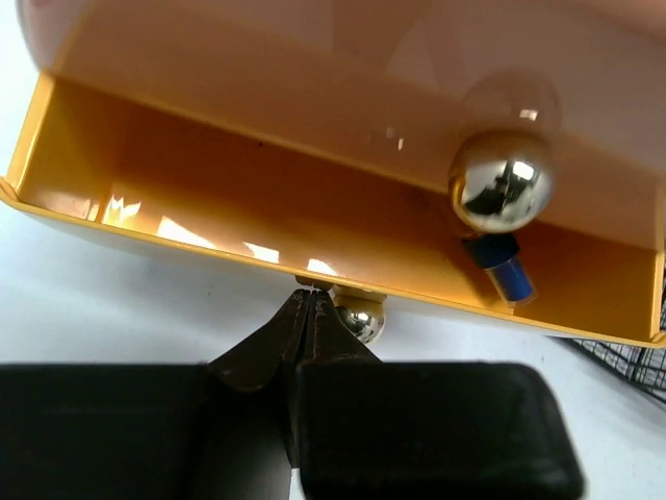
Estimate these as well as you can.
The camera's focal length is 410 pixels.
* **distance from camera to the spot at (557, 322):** 19 centimetres
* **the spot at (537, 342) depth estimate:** 34 centimetres
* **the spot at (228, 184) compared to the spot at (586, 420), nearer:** the spot at (228, 184)
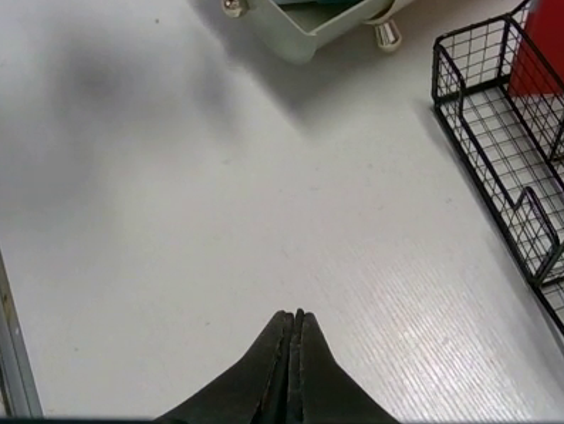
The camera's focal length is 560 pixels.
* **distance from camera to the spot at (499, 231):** 41 centimetres
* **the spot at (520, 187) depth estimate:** 42 centimetres
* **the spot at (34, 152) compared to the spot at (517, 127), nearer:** the spot at (517, 127)
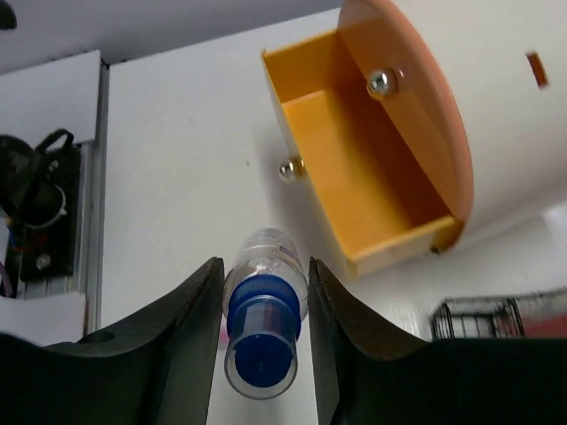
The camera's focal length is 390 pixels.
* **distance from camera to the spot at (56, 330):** 47 centimetres
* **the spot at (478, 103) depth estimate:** 23 centimetres
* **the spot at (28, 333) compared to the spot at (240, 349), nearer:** the spot at (240, 349)
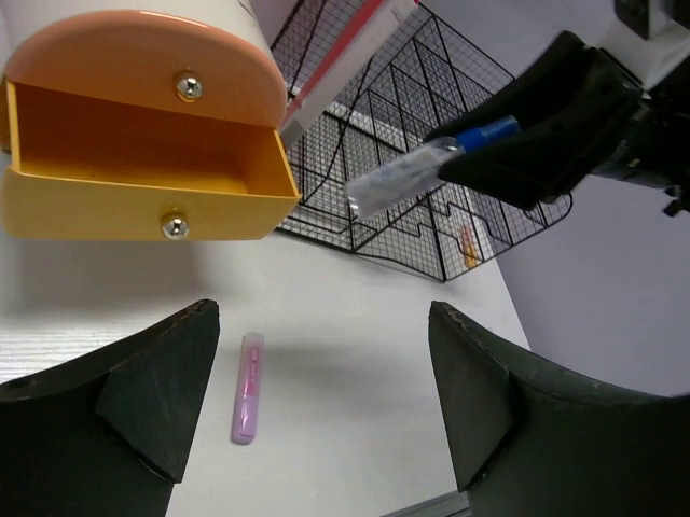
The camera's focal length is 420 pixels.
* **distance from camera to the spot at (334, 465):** 49 centimetres
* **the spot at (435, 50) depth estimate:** 79 centimetres
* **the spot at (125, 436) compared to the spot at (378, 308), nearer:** the spot at (125, 436)
